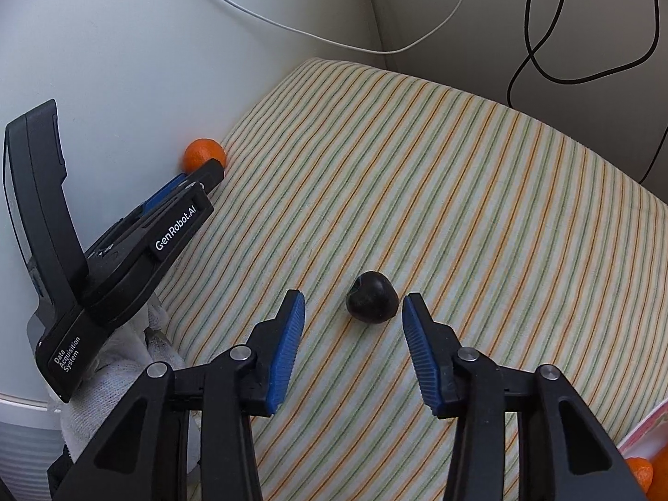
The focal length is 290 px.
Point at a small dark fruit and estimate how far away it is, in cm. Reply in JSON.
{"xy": [372, 302], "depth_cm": 12.8}
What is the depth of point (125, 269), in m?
0.083
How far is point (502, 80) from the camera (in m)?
0.251
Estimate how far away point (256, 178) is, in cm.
19.9
